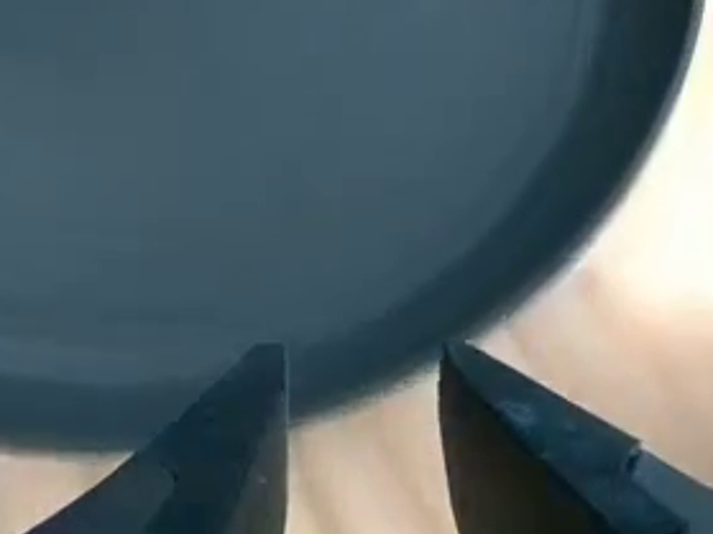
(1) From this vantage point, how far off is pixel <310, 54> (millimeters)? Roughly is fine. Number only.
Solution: 187
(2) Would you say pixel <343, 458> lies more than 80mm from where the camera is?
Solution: yes
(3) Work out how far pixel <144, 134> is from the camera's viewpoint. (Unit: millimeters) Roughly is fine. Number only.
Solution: 178
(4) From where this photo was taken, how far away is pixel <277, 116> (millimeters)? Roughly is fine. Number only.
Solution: 183
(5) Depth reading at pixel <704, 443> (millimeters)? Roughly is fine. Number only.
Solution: 197
